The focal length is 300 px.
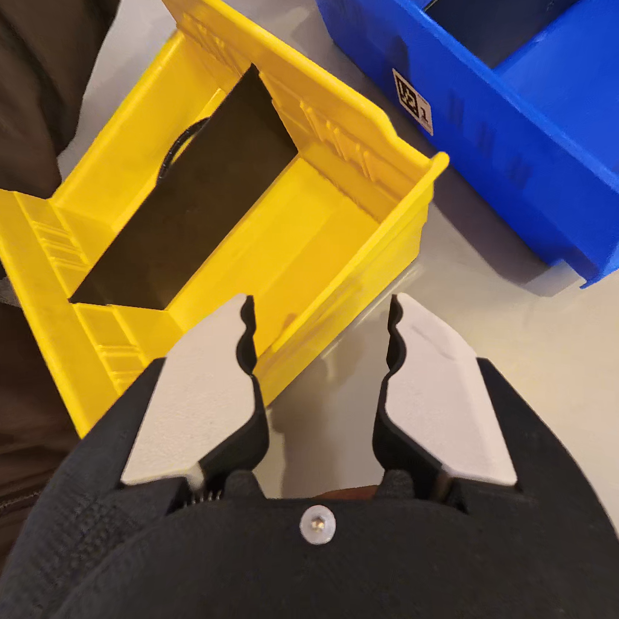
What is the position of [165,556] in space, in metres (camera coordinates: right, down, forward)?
(-0.022, 0.038, 0.047)

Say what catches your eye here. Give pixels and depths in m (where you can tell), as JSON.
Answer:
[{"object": "black divider", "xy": [198, 204], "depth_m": 0.230}, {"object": "small sticker", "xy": [413, 101], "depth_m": 0.192}, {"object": "black cable", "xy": [182, 142]}, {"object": "yellow bin", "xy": [335, 118], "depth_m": 0.153}, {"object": "blue bin", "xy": [511, 118], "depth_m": 0.118}, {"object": "grey table", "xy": [511, 345], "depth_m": 0.181}]

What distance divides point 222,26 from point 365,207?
0.440 ft

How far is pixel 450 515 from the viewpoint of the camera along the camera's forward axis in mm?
49

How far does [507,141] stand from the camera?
13.1 centimetres

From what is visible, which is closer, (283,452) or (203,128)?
(203,128)

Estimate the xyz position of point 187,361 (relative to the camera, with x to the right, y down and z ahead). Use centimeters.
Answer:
(-3.5, 1.6, 9.1)

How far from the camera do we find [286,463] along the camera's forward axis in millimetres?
225

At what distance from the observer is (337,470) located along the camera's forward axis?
209 mm

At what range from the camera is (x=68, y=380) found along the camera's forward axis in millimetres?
179

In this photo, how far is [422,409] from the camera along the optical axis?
7.3 cm

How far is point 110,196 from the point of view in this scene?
31.3 cm

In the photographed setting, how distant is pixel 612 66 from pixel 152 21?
0.451 meters

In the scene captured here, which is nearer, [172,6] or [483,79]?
[483,79]

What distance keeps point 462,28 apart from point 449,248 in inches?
5.07

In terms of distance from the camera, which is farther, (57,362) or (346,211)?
(346,211)

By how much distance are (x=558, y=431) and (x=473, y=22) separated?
0.247 meters

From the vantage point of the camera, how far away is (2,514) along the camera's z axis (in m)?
0.191
